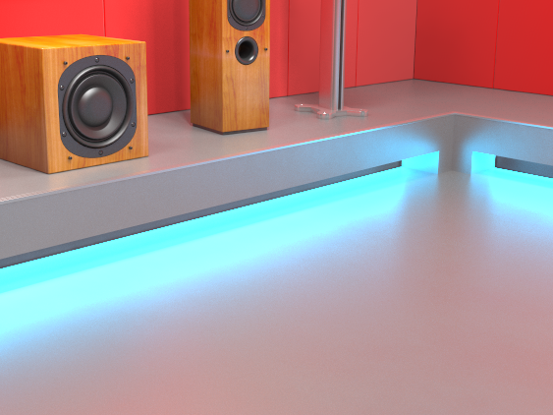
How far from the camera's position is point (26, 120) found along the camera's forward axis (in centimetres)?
256

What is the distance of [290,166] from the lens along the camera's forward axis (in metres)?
2.99

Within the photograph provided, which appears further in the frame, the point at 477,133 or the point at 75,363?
the point at 477,133

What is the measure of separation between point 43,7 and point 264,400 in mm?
1891

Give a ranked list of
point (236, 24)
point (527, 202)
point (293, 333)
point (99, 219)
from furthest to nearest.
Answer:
point (527, 202) > point (236, 24) > point (99, 219) > point (293, 333)

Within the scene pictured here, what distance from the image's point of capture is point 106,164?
265cm

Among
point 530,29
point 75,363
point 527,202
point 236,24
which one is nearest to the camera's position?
point 75,363

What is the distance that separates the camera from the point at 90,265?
253cm

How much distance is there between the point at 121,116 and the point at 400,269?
0.96 m

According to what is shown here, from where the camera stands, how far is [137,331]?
6.82 feet

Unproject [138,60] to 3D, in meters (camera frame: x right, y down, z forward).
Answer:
(-0.42, -0.45, 2.67)

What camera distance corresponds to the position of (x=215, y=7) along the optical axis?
303 cm

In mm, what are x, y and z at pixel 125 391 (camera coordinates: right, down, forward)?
(-308, 375, 1792)

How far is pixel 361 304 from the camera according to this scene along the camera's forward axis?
2256 millimetres

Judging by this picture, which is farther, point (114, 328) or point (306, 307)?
point (306, 307)

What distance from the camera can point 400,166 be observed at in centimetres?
380

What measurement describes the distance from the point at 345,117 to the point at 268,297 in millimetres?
1398

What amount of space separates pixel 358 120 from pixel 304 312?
1423 millimetres

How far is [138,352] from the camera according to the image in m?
1.97

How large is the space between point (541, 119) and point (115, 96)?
1.81 metres

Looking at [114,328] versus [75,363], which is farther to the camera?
[114,328]

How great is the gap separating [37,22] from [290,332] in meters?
1.63

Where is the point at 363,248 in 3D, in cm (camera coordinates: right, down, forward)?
(27, 13, 270)
